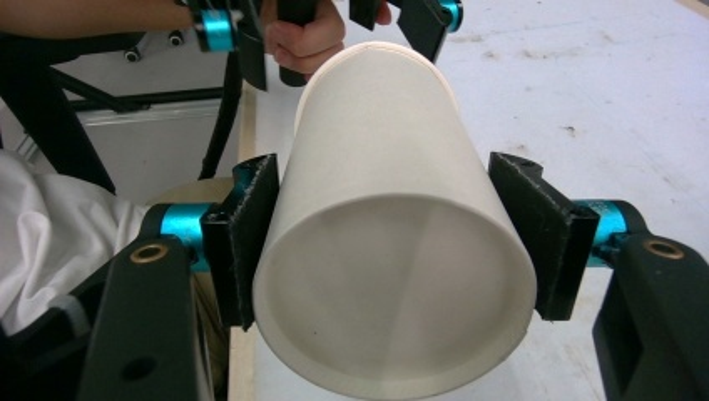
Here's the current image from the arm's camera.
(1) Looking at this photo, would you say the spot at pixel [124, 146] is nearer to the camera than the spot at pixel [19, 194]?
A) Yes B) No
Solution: B
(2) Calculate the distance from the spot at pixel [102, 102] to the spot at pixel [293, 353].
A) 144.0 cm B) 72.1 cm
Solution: A
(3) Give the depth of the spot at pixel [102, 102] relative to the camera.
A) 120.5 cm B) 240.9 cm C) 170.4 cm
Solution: A
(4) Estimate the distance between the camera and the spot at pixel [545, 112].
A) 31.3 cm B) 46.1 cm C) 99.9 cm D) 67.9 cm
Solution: A
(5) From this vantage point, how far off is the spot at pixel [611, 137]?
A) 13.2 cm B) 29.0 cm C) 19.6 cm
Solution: B
